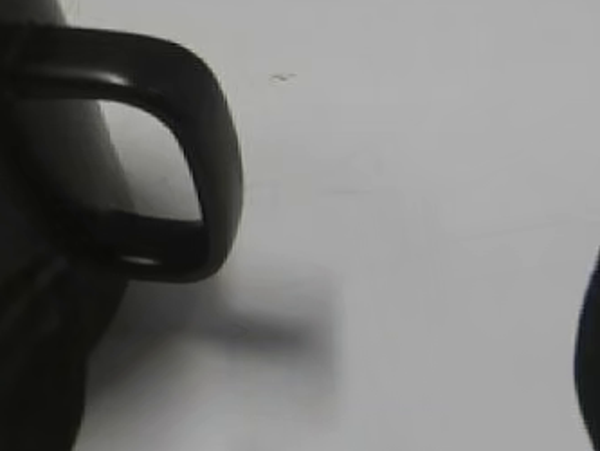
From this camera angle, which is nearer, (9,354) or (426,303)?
(9,354)

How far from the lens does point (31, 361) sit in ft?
0.35

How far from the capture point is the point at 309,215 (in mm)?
207

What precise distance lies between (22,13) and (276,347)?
0.278ft

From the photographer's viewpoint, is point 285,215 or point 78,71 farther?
point 285,215

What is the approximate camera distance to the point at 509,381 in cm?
17.9

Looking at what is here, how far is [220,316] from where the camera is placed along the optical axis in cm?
19.2

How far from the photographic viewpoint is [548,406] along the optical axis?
0.17 meters

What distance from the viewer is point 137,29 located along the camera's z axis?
0.25 metres

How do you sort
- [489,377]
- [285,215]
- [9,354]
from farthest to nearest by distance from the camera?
[285,215], [489,377], [9,354]

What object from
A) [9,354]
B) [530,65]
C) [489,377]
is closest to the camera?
[9,354]

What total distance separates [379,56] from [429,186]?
0.05 m

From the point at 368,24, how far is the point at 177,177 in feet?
0.25

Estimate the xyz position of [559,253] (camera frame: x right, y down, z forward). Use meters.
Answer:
(0.058, 0.006, 0.197)

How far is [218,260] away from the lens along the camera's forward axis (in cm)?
16.2

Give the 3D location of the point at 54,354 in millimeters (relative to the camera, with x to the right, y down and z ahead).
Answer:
(-30, 16, 113)

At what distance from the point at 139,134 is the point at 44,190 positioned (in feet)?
0.25

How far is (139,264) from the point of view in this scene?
0.17 meters

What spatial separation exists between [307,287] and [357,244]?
16 mm

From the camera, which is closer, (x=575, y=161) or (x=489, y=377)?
(x=489, y=377)

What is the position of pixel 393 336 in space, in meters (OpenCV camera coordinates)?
(0.020, 0.023, 0.186)

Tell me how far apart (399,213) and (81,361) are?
3.87 inches

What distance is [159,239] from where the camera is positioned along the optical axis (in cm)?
16.6
